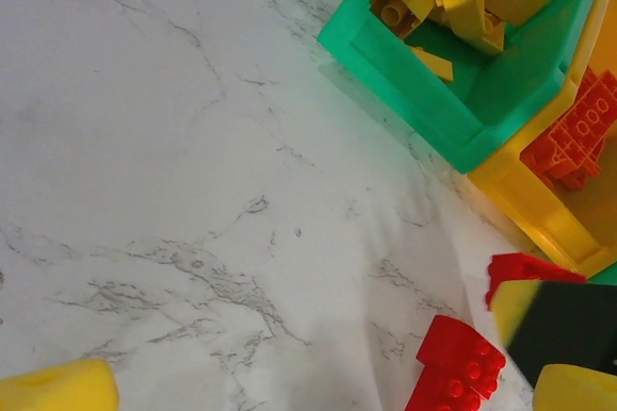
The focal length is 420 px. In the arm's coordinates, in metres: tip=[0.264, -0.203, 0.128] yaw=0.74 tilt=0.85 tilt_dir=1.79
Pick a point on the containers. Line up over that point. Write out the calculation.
Containers: pixel (407, 91)
Where the gripper would land: (203, 356)
Gap right in the image ≈ 0.095 m
Gap up in the image ≈ 0.146 m
Image right, in the arm's axes = (cos(yaw), sin(yaw)) = (cos(0.74), sin(0.74)) = (0.738, 0.674)
Image up, in the arm's axes = (-sin(yaw), cos(yaw)) = (-0.674, 0.738)
Move = gap right * image right + gap up * image up = 0.095 * (0.738, 0.674) + 0.146 * (-0.674, 0.738) = (-0.028, 0.172) m
New position = tip + move = (0.264, -0.203) + (-0.028, 0.172) = (0.236, -0.031) m
Length of the move = sqrt((-0.028)^2 + 0.172^2) = 0.174 m
Lined up before moving (within 0.02 m)? 0.174 >= 0.02, so no
